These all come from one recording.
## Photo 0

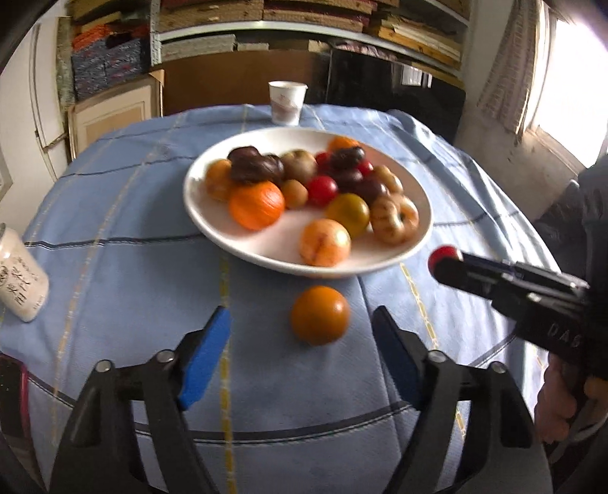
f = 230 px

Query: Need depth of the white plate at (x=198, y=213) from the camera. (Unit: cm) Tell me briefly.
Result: Close to 17.5 cm.
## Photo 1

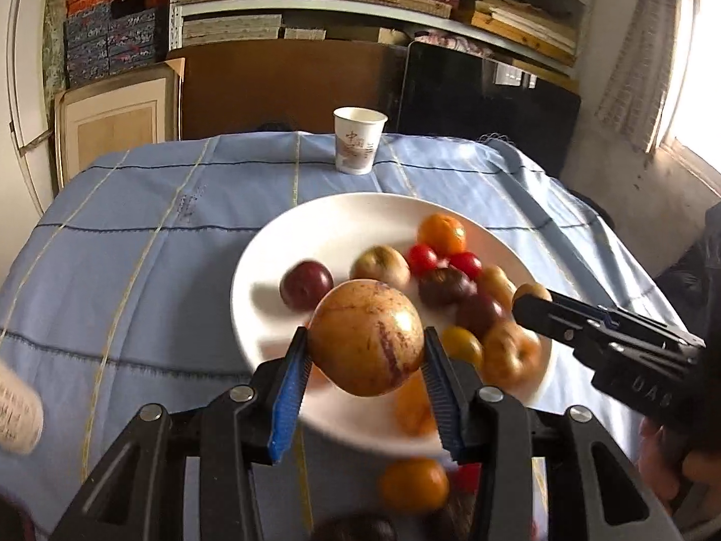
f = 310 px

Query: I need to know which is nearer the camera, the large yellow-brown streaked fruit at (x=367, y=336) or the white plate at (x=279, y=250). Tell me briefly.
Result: It's the large yellow-brown streaked fruit.
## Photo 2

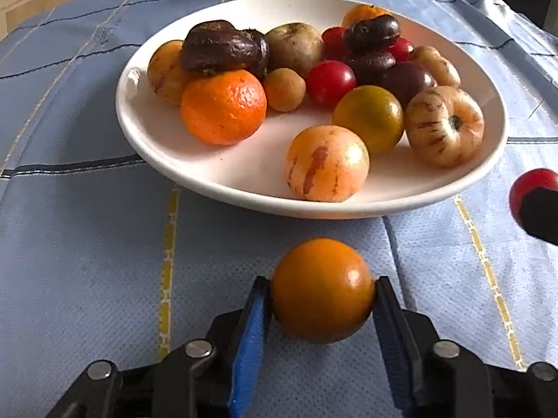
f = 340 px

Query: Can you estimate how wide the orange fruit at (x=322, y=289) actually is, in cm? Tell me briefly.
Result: 3.7 cm
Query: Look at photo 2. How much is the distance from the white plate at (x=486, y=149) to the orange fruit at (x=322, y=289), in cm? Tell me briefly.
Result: My estimate is 12.5 cm.
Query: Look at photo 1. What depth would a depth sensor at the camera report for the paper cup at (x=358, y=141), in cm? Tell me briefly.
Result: Close to 39.9 cm.
